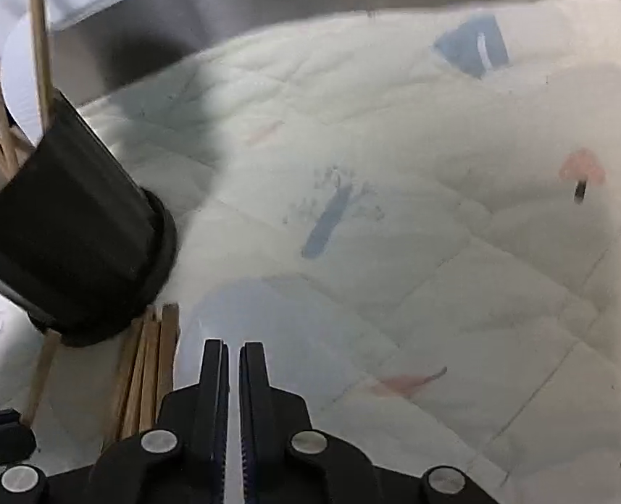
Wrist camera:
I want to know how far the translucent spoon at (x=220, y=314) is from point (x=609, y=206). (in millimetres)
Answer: 206 millimeters
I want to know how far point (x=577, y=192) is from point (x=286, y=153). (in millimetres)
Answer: 170 millimeters
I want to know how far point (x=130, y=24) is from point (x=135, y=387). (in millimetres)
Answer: 226 millimeters
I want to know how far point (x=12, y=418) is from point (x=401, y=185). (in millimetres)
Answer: 225 millimeters
